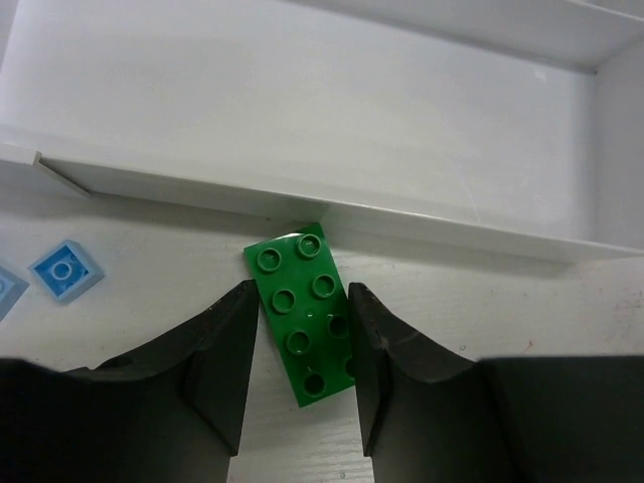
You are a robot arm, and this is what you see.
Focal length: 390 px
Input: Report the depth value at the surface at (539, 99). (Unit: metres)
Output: About 0.189 m
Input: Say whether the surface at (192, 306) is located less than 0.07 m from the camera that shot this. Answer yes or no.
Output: No
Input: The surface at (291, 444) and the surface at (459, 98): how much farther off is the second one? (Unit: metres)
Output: About 0.030 m
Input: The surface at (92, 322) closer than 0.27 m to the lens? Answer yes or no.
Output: Yes
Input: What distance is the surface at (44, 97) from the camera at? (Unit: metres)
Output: About 0.149 m
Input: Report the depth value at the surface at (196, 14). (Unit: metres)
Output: About 0.163 m
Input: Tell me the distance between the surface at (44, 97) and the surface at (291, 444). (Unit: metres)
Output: About 0.163 m
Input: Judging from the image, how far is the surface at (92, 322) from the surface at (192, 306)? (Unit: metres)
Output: About 0.036 m
